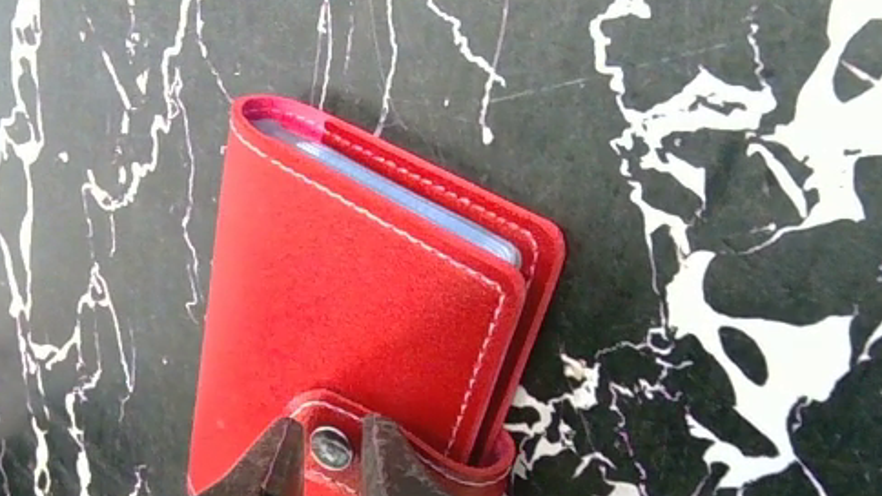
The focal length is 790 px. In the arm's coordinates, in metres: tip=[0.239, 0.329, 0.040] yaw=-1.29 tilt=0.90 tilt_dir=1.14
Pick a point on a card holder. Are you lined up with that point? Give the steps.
Card holder: at (354, 287)
Spot straight below the gripper: (339, 431)
Gap right in the picture ≈ 0.002 m
Gap up in the picture ≈ 0.029 m
Picture right, in the arm's axes = (cos(yaw), sin(yaw)) = (cos(-1.29), sin(-1.29)) = (0.277, -0.961)
Picture up, in the arm's axes = (-sin(yaw), cos(yaw)) = (0.961, 0.277)
Move = gap right × picture right + gap up × picture up = 0.002 × (0.277, -0.961) + 0.029 × (0.961, 0.277) = (0.028, 0.006) m
Target = tip + move = (0.239, 0.329) + (0.028, 0.006) = (0.267, 0.335) m
Length of the move = √(0.028² + 0.006²) = 0.029 m
Lined up (within 0.02 m)? 0.029 ≥ 0.02, so no
